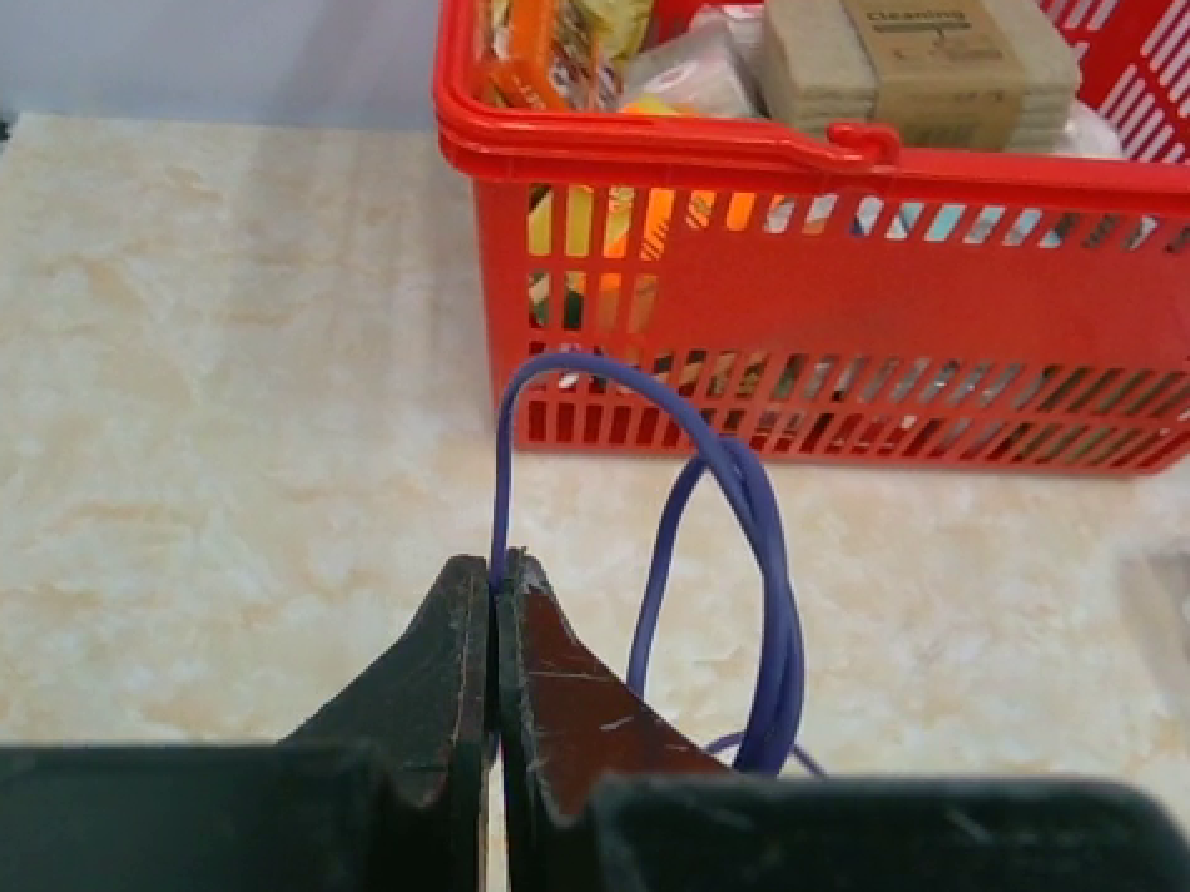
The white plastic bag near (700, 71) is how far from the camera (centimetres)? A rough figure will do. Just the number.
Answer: 55
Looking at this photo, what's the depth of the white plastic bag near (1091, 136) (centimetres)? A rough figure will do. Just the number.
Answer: 56
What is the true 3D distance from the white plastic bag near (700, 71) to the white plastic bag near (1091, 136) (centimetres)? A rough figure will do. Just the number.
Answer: 23
